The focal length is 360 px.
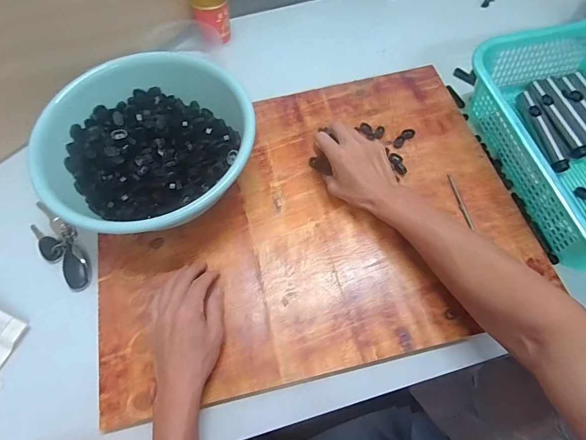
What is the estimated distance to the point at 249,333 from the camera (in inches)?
18.21

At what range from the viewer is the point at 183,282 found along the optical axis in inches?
17.91

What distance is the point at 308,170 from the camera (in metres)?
0.57

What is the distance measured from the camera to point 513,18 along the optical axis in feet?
2.48

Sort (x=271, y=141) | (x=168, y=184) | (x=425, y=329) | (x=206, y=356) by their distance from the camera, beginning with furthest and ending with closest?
(x=271, y=141), (x=168, y=184), (x=425, y=329), (x=206, y=356)

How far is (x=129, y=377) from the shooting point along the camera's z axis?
43.5cm

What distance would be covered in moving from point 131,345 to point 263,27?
682 mm

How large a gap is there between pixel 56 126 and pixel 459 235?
0.56 meters

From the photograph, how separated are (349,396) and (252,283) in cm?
20.1

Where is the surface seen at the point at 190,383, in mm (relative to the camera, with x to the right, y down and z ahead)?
(-114, 182, 393)

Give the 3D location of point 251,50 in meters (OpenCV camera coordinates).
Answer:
(-0.093, -0.376, 0.801)

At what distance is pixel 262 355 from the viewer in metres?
0.45

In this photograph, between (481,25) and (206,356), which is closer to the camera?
(206,356)

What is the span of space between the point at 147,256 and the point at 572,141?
0.67m

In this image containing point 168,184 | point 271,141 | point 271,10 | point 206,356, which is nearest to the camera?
point 206,356

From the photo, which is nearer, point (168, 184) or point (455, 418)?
point (168, 184)

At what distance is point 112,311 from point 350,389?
0.34m

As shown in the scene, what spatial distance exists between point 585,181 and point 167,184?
626 mm

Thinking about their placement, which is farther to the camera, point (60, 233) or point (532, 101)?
point (532, 101)

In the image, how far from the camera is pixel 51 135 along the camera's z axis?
50.1 cm

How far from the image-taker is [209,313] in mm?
448

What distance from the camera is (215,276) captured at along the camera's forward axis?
0.48m

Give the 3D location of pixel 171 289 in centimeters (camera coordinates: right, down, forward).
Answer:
(-15.5, 8.8, 44.9)
